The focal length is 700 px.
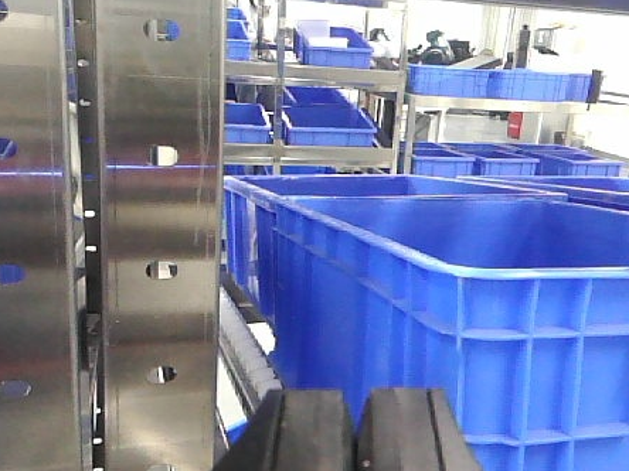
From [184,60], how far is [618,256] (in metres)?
0.521

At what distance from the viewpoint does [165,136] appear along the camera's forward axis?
0.887ft

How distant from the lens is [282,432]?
9.7cm

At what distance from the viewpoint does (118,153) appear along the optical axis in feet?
0.882

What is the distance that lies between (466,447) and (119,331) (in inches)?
8.78

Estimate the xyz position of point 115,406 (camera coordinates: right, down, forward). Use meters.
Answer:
(-0.080, 0.070, 0.289)

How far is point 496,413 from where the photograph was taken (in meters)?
0.322

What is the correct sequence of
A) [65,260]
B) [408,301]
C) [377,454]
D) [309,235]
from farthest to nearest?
1. [309,235]
2. [408,301]
3. [65,260]
4. [377,454]

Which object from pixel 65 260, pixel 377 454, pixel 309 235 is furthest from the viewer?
pixel 309 235

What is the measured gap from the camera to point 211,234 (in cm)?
28.6

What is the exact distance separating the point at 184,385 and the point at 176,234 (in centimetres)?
6.2

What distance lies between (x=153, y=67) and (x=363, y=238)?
15.8 centimetres

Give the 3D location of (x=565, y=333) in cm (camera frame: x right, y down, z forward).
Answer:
(11.5, 4.5, 31.6)

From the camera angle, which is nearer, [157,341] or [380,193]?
[157,341]

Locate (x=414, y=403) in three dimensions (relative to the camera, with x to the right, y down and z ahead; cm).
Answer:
(1.5, 2.5, 10.3)

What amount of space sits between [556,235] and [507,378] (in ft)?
1.523

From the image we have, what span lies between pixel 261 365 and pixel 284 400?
1.757 ft

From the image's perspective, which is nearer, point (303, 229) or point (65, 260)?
point (65, 260)

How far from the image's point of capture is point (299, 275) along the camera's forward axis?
1.821 feet

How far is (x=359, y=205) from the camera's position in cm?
70.8

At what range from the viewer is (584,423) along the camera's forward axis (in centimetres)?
33.8

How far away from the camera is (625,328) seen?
32.2 centimetres
